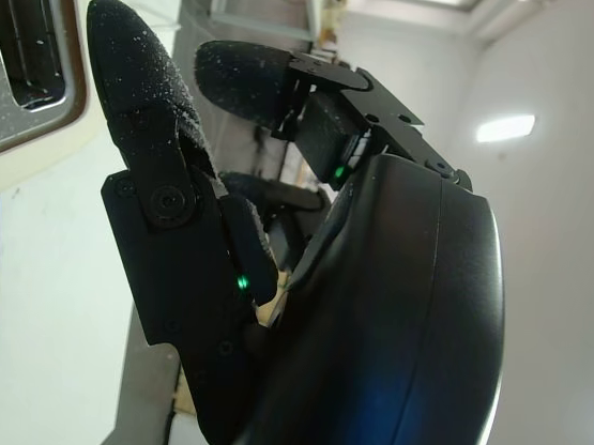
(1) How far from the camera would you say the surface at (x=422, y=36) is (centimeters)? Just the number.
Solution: 423.1
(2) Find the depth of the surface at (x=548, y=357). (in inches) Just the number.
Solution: 104.1
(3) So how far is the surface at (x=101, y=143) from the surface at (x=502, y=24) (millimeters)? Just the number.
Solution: 4929
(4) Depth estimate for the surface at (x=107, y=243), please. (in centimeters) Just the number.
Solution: 45.8
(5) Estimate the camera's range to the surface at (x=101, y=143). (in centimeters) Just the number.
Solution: 39.1
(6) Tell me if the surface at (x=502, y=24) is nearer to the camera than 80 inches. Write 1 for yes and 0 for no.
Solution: 0
